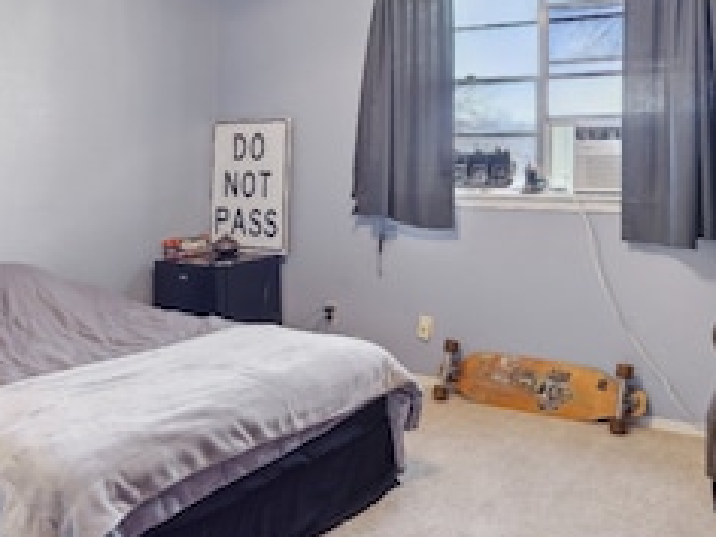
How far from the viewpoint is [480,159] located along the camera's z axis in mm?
4050

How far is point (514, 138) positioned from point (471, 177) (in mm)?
295

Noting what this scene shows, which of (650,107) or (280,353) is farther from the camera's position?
(650,107)

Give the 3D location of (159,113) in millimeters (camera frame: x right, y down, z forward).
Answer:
(-1122, -911, 4614)

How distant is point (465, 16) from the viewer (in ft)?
13.2

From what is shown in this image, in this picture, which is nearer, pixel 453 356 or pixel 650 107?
pixel 650 107

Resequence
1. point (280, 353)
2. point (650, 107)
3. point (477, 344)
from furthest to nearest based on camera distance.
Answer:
point (477, 344)
point (650, 107)
point (280, 353)

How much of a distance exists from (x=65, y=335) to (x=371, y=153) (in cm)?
177

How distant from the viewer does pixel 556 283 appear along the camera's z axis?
380 centimetres

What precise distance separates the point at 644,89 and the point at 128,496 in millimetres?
2618

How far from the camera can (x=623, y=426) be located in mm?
3559

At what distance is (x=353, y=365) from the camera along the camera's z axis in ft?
9.10

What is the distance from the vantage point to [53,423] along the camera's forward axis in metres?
2.15

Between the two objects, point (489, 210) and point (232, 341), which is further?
point (489, 210)

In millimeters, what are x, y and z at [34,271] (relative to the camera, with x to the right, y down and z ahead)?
(-1431, -15, 3740)

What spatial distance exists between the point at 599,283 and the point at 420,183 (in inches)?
40.0

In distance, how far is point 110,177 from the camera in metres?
4.42

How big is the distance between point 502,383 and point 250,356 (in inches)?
63.0

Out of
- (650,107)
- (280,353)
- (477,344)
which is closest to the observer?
(280,353)

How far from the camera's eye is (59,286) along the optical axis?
3664mm

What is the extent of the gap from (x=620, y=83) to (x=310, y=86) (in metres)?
1.76

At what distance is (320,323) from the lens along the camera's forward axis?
4.62 metres

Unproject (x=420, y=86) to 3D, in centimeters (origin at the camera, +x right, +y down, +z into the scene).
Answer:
(33, -95, 402)
